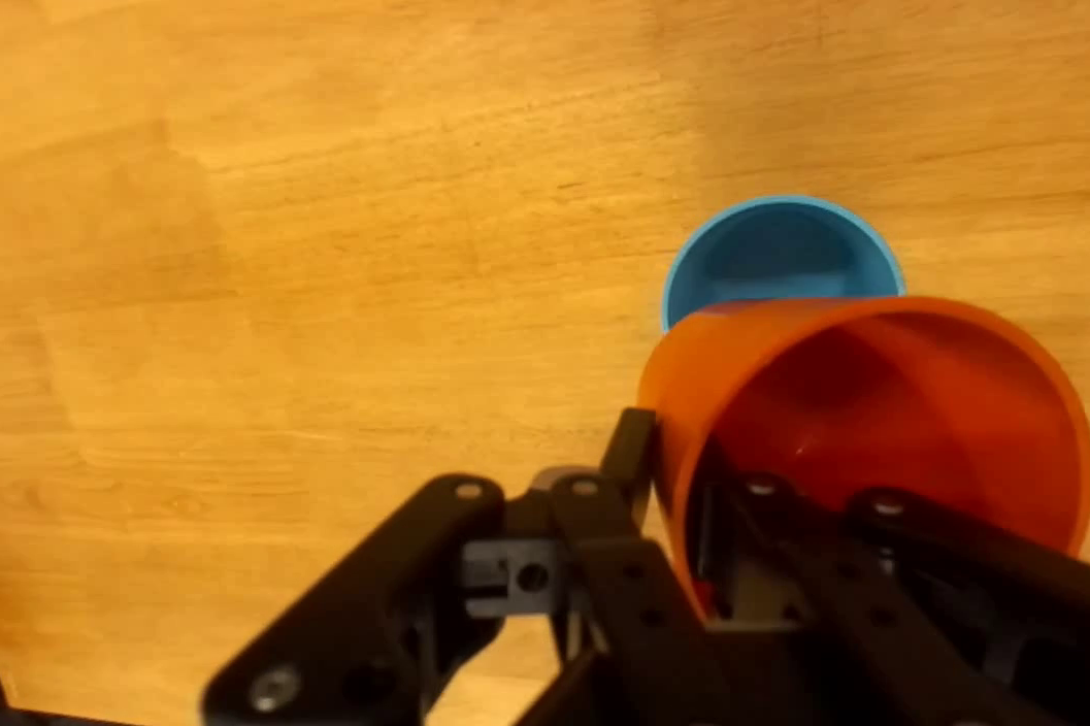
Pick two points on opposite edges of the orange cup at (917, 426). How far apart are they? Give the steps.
True span ≈ 8.1 cm
Endpoints: (660, 450), (1083, 411)
Span in the image = √((1083 - 660)² + (450 - 411)²) = 425 px
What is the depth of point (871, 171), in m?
0.305
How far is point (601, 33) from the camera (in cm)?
32.3
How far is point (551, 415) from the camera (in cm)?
37.9
